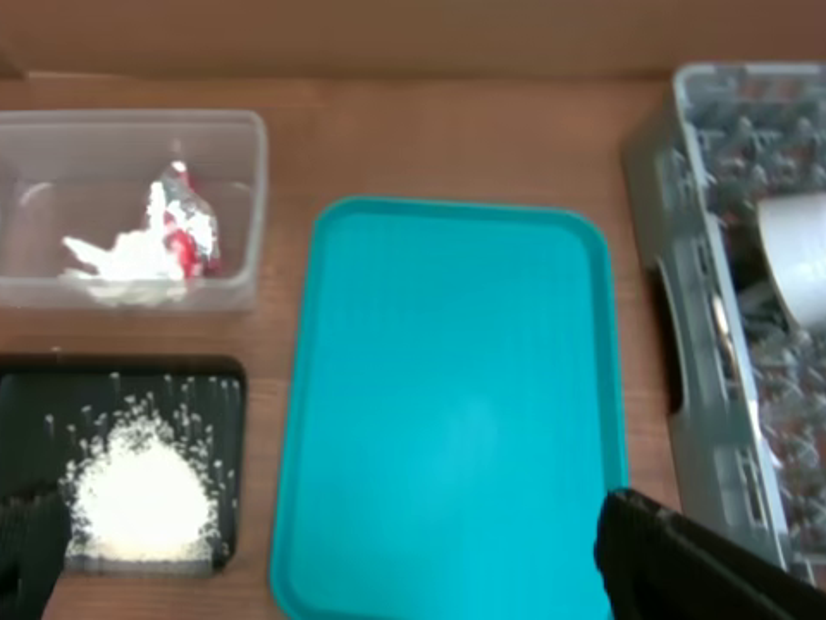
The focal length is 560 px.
Q: Estimate the left/right move needed to align the gripper with the teal tray at (456, 453). In centimetres, please.
A: 11.3 right
Q: Compute the distance along the gripper's forward axis from the finger tips to the teal tray at (456, 453). In centimetres, please. Leave out the unit.
A: 33.5
